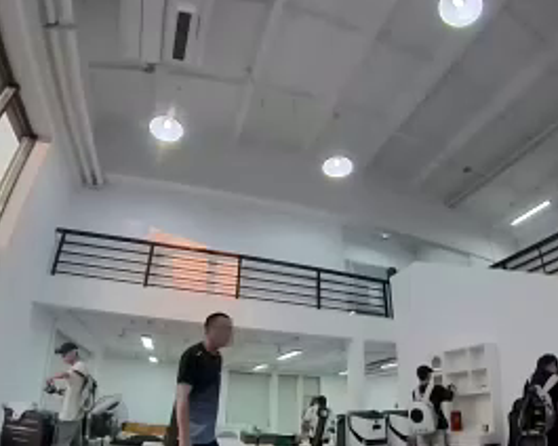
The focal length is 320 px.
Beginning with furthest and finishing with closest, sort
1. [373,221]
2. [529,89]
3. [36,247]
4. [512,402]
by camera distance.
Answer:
[373,221]
[529,89]
[36,247]
[512,402]

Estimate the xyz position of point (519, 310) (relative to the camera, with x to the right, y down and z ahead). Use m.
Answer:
(3.026, 0.951, 3.374)

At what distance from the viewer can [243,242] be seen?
17.442 feet

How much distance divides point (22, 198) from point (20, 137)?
0.94 m

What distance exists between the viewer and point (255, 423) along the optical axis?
5.26 meters

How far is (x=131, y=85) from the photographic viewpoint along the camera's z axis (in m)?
4.42

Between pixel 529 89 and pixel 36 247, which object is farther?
pixel 529 89

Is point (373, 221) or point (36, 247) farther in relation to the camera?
point (373, 221)

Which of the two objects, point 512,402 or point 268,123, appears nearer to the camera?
point 512,402

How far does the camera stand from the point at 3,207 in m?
3.34

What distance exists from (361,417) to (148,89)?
5775mm

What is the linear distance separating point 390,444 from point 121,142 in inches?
260.70

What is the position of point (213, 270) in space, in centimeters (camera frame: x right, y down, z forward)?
(-102.0, 72.2, 487.5)

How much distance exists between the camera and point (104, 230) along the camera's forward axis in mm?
4624

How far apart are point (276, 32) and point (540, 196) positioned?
19.457 ft

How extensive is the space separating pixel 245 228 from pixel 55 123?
3.31 m

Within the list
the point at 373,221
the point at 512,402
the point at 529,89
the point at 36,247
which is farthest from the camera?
the point at 373,221

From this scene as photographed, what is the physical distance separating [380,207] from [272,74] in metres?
3.23

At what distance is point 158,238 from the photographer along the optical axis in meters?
4.84

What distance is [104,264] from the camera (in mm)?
4368

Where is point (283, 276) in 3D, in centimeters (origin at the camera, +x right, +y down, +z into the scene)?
(7.3, 88.0, 521.6)

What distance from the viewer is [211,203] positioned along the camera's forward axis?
5527 millimetres

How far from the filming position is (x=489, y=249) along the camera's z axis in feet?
22.00
